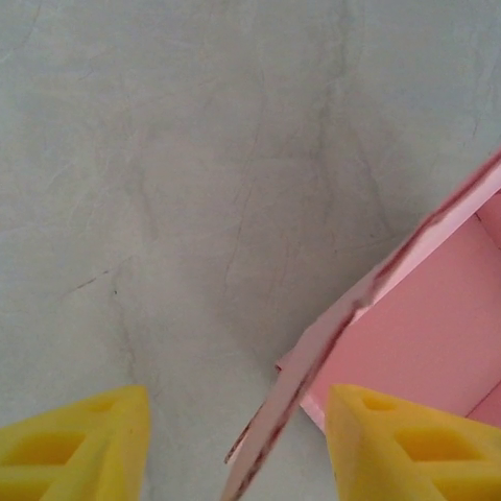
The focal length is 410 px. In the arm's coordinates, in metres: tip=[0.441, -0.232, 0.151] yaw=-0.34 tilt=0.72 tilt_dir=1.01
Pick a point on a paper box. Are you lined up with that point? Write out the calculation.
Paper box: pixel (449, 324)
Spot straight below the gripper: (190, 376)
Gap right in the picture ≈ 0.146 m
Gap up in the picture ≈ 0.027 m
Picture right, in the arm's axes = (cos(yaw), sin(yaw)) = (cos(-0.34), sin(-0.34)) = (0.943, -0.333)
Picture up, in the arm's axes = (-sin(yaw), cos(yaw)) = (0.333, 0.943)
Move = gap right · picture right + gap up · picture up = 0.146 · (0.943, -0.333) + 0.027 · (0.333, 0.943) = (0.147, -0.023) m
New position = tip + move = (0.441, -0.232) + (0.147, -0.023) = (0.588, -0.255) m
Distance to move = √(0.147² + (-0.023)²) = 0.149 m
Lined up (within 0.02 m)? 0.149 ≥ 0.02, so no
